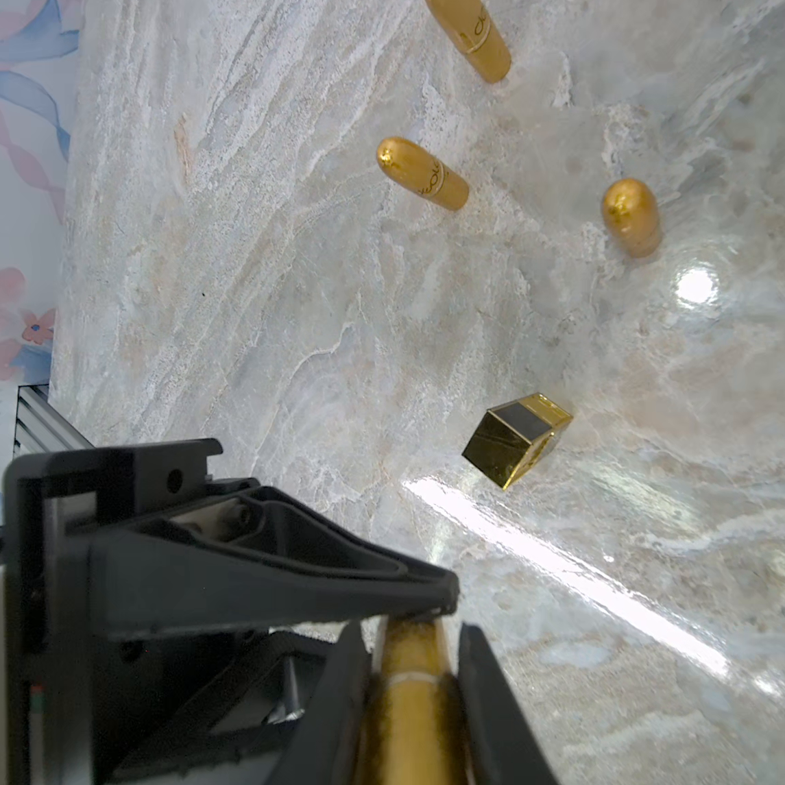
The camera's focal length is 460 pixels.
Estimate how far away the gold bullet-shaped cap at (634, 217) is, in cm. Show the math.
True size ≈ 2.0 cm
Edge pixels: (605, 222), (658, 214)
Size in pixels = √((658 - 605)² + (222 - 214)²) = 54 px
Depth = focal length · true size / size in pixels = 460 · 2.0 / 54 = 17.0 cm
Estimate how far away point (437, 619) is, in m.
0.105
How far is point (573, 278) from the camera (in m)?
0.238
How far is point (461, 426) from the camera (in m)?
0.275
